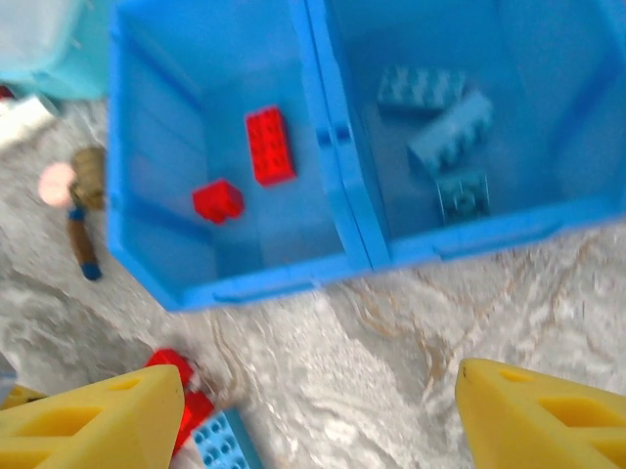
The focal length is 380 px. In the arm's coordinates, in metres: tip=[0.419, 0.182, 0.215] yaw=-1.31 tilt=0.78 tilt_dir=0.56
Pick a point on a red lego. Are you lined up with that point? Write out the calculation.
Red lego: at (272, 165)
Going straight down, the gripper lands at: (396, 359)
Gap right in the image ~ -0.087 m
Gap up in the image ~ 0.157 m
Image right, in the arm's axes = (cos(yaw), sin(yaw)) = (cos(-1.31), sin(-1.31)) = (0.258, -0.966)
Image up, in the arm's axes = (-sin(yaw), cos(yaw)) = (0.966, 0.258)
Move = gap right * image right + gap up * image up = -0.087 * (0.258, -0.966) + 0.157 * (0.966, 0.258) = (0.129, 0.125) m
Target = tip + move = (0.419, 0.182) + (0.129, 0.125) = (0.548, 0.307) m
Length of the move = sqrt(0.129**2 + 0.125**2) = 0.180 m
Lined up (within 0.02 m)? 0.180 >= 0.02, so no
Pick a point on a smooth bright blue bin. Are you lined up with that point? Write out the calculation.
Smooth bright blue bin: at (199, 63)
Going straight down, the gripper lands at: (396, 359)
Gap right in the image ~ -0.153 m
Gap up in the image ~ 0.262 m
Image right, in the arm's axes = (cos(yaw), sin(yaw)) = (cos(-1.31), sin(-1.31)) = (0.258, -0.966)
Image up, in the arm's axes = (-sin(yaw), cos(yaw)) = (0.966, 0.258)
Move = gap right * image right + gap up * image up = -0.153 * (0.258, -0.966) + 0.262 * (0.966, 0.258) = (0.214, 0.215) m
Target = tip + move = (0.419, 0.182) + (0.214, 0.215) = (0.633, 0.397) m
Length of the move = sqrt(0.214**2 + 0.215**2) = 0.303 m
Lined up (within 0.02 m)? 0.303 >= 0.02, so no
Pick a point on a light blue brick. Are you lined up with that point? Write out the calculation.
Light blue brick: at (464, 126)
Going straight down, the gripper lands at: (396, 359)
Gap right in the image ~ 0.065 m
Gap up in the image ~ 0.157 m
Image right, in the arm's axes = (cos(yaw), sin(yaw)) = (cos(-1.31), sin(-1.31)) = (0.258, -0.966)
Image up, in the arm's axes = (-sin(yaw), cos(yaw)) = (0.966, 0.258)
Move = gap right * image right + gap up * image up = 0.065 * (0.258, -0.966) + 0.157 * (0.966, 0.258) = (0.168, -0.022) m
Target = tip + move = (0.419, 0.182) + (0.168, -0.022) = (0.587, 0.160) m
Length of the move = sqrt(0.168**2 + (-0.022)**2) = 0.169 m
Lined up (within 0.02 m)? 0.169 >= 0.02, so no
